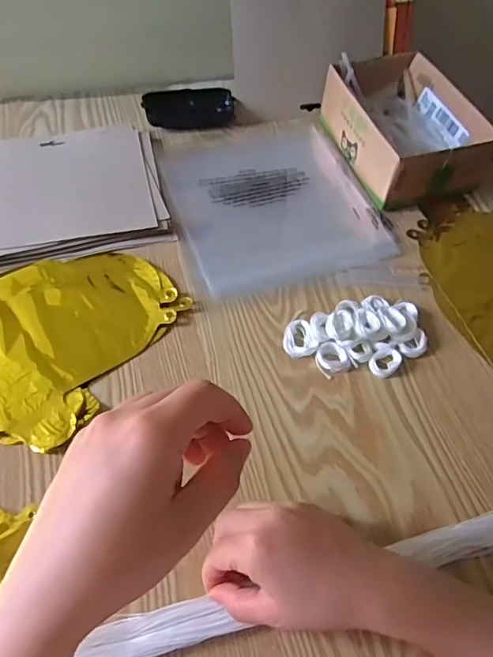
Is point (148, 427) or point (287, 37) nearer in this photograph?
point (148, 427)

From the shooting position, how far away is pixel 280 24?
2.080 feet

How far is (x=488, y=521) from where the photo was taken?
37.2cm

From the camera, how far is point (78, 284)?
0.495 m

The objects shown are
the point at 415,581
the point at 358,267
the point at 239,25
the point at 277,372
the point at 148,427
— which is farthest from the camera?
the point at 239,25

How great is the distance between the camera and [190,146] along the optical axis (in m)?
0.632

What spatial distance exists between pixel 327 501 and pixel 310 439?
0.050m

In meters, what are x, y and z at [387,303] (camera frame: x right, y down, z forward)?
(0.133, -0.023, 0.490)

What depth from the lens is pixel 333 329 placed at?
1.508 feet

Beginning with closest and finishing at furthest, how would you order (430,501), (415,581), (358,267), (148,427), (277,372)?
(148,427) → (415,581) → (430,501) → (277,372) → (358,267)

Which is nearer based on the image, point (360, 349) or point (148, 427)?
point (148, 427)

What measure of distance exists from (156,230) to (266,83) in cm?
26.7

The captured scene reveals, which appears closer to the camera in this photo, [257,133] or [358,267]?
[358,267]

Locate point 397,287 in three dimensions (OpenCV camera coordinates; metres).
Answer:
(0.149, -0.041, 0.516)

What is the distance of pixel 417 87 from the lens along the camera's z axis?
652 millimetres

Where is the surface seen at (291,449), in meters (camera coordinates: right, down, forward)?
(0.035, 0.096, 0.412)

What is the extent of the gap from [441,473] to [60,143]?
1.740 feet

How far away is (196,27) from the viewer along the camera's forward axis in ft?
2.312

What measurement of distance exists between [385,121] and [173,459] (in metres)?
0.562

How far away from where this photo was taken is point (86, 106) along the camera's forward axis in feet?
2.189

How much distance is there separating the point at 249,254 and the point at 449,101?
1.031 ft

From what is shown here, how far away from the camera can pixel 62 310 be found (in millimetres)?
476

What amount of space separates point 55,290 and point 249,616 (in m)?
0.329
